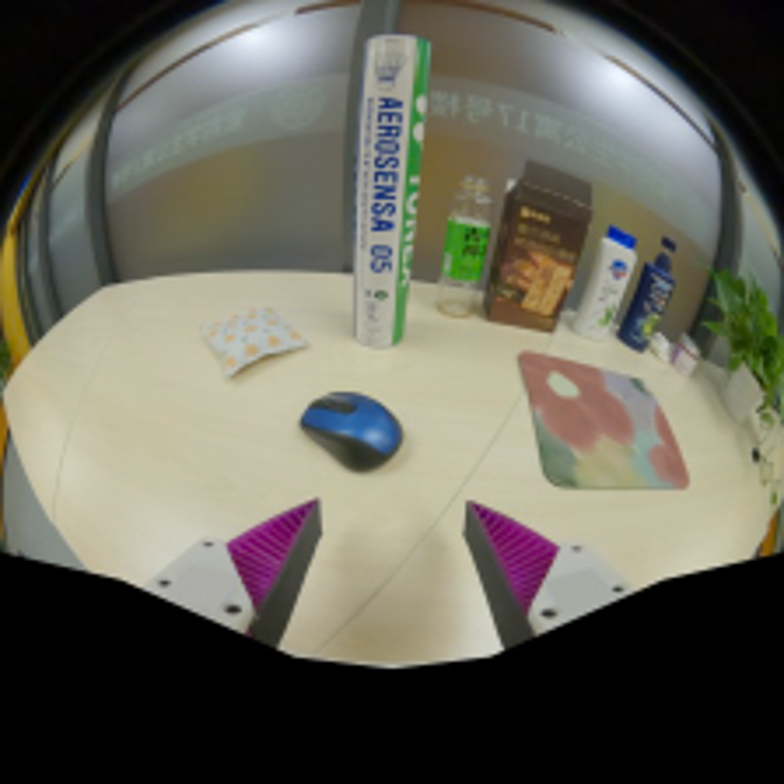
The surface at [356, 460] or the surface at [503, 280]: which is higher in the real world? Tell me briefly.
Of the surface at [356, 460] and the surface at [503, 280], the surface at [503, 280] is higher.
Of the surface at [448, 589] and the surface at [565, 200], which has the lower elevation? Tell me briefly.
Of the surface at [448, 589] and the surface at [565, 200], the surface at [448, 589] is lower.
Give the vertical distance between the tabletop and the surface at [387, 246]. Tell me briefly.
The surface at [387, 246] is 13 centimeters above the tabletop.
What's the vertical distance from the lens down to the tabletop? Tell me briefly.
The lens's height over the tabletop is 22 centimeters.
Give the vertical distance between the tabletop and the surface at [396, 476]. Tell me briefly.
Relative to the tabletop, the height of the surface at [396, 476] is 0 centimeters.
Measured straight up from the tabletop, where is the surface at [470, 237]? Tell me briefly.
Measured up from the tabletop, the surface at [470, 237] is at 13 centimeters.
